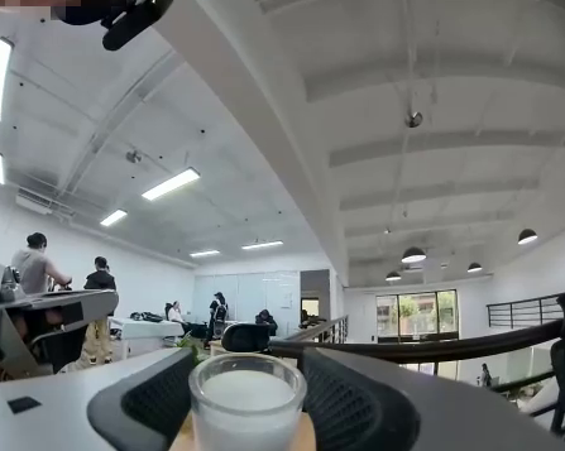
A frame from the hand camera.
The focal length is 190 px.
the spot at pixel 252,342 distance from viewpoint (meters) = 0.91
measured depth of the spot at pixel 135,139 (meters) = 2.59
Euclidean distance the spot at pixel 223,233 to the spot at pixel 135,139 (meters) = 4.27
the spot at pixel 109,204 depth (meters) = 4.14
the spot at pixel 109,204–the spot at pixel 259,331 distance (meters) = 5.87
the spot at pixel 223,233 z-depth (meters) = 6.45
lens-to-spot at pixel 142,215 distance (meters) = 4.97
